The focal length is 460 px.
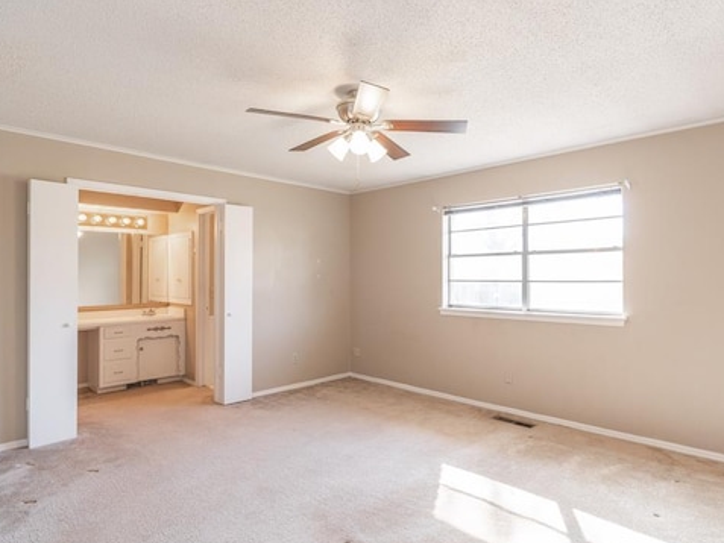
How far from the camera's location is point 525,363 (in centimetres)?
436

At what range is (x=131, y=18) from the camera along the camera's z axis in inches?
82.1

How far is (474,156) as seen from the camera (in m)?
4.33

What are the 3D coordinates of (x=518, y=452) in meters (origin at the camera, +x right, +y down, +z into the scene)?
(1.22, 1.40, 3.52)

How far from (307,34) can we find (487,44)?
2.91 feet

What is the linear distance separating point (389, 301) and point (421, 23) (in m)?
3.99

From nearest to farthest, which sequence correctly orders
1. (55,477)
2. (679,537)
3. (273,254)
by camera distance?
(679,537) → (55,477) → (273,254)

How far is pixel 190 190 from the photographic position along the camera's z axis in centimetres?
478

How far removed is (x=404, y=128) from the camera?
2.66m

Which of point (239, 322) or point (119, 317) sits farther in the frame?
point (119, 317)

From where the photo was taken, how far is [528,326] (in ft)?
14.3

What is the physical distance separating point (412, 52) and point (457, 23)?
33 cm

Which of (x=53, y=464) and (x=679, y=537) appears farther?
(x=53, y=464)

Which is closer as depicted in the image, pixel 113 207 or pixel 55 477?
pixel 55 477

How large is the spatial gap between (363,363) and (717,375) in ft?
12.7

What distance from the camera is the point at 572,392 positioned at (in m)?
4.04

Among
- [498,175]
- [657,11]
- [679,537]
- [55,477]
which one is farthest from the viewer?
[498,175]

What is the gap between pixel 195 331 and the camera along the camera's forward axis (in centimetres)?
602

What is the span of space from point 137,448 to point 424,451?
2.27 metres

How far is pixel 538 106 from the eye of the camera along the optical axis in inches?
119

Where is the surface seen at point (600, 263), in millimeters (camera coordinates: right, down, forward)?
(2123, -76, 3939)

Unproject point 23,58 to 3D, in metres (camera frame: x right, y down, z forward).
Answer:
(-1.79, -1.14, 2.52)

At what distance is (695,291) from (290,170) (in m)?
3.95
